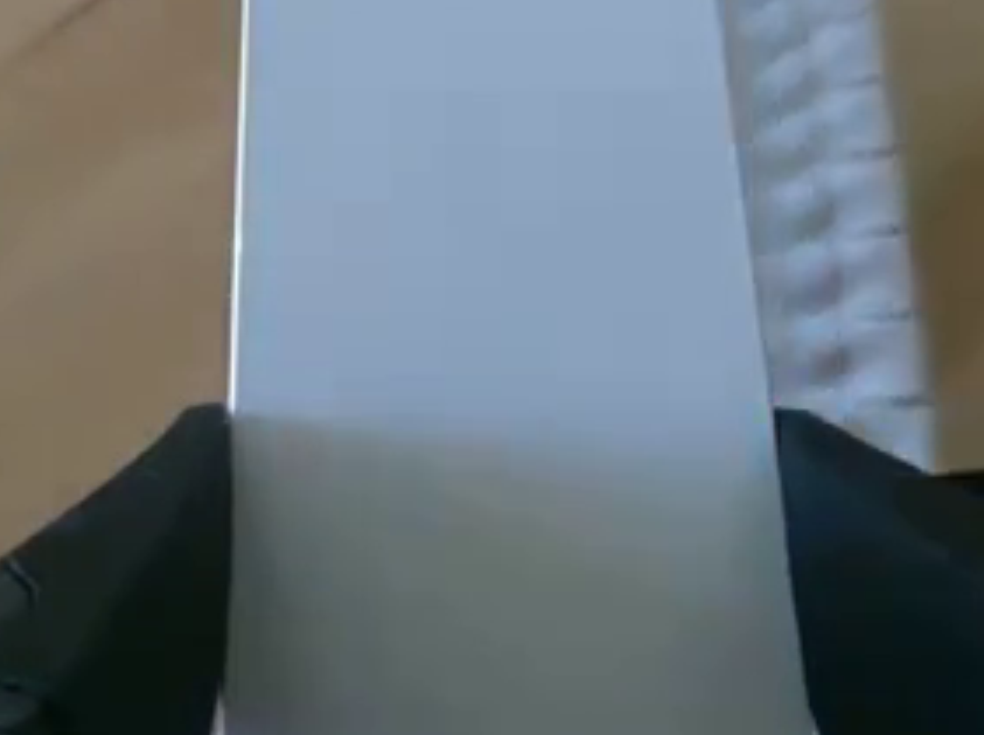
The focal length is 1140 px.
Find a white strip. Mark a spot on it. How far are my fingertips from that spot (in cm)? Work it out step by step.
Where the fingertips would meet: at (502, 477), depth ≈ 11.0 cm
White strip: at (516, 719), depth ≈ 8.8 cm
Forward = object depth - fingertip depth = 8.8 - 11.0 = -2.2 cm
Right of the fingertips ≈ -0.1 cm
Down from the fingertips ≈ 1.5 cm
Total distance = √(forward² + right² + down²) = √((-2.2)² + (-0.1)² + 1.5²) = 2.7 cm
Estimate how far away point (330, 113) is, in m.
0.108
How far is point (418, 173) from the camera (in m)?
0.105
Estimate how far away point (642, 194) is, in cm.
10.3
